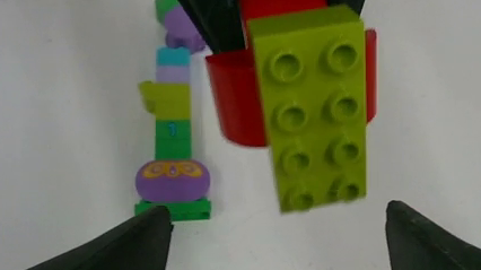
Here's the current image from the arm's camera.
Judging from the image, the yellow-green lego seen at [309, 51] is about 63 millimeters long.
The yellow-green lego seen at [309, 51] has a width of 30 millimeters.
Of the yellow-green lego seen at [309, 51] and the green brick seen at [192, 210], the lower depth value goes to the yellow-green lego.
